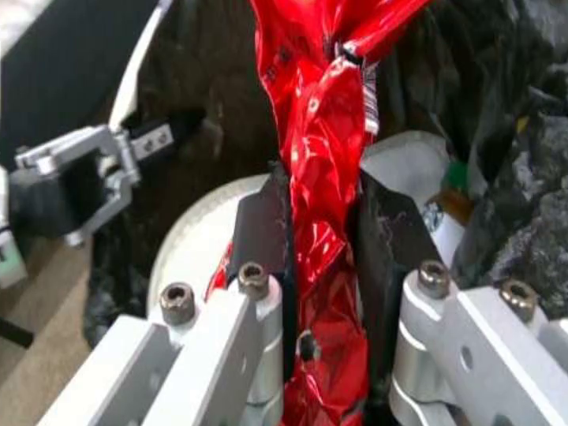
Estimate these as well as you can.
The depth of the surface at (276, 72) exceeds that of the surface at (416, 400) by 2.4 cm.
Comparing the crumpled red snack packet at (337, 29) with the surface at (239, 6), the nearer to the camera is the crumpled red snack packet at (337, 29).
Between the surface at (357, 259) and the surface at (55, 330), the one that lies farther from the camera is the surface at (55, 330).
